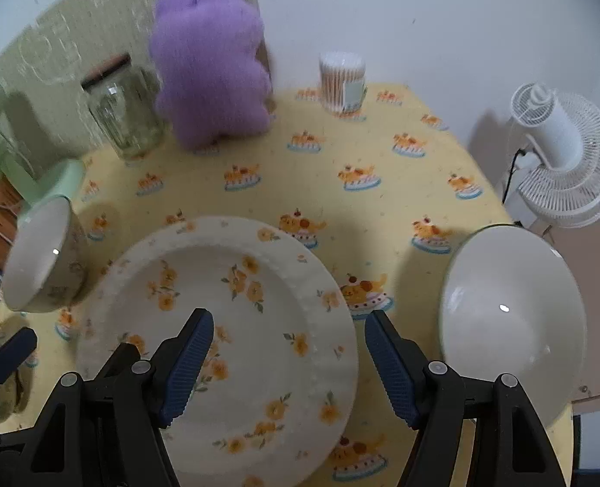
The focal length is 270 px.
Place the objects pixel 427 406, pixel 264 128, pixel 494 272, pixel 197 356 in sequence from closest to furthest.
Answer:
pixel 427 406, pixel 197 356, pixel 494 272, pixel 264 128

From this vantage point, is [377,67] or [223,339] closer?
[223,339]

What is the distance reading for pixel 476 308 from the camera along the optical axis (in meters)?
0.145

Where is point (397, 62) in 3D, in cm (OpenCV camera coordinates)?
(15.9, -28.8, 33.3)

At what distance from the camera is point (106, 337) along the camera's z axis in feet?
0.506

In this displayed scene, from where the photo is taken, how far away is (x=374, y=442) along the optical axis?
0.133 m

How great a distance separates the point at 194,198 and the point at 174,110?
0.358ft

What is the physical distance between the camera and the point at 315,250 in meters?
0.211

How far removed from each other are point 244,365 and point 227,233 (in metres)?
0.095

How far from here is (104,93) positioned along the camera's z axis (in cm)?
21.0

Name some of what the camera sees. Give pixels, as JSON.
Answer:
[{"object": "white fan", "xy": [567, 156]}]

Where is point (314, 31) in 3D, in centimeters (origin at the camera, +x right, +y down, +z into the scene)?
(2.3, -29.3, 28.2)

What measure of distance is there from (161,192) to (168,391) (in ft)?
0.816

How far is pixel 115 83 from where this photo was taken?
0.211 meters

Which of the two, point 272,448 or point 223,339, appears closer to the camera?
point 272,448

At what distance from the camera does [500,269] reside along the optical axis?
0.445 feet

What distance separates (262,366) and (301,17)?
39.8 cm

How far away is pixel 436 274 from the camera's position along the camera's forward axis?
19.1cm
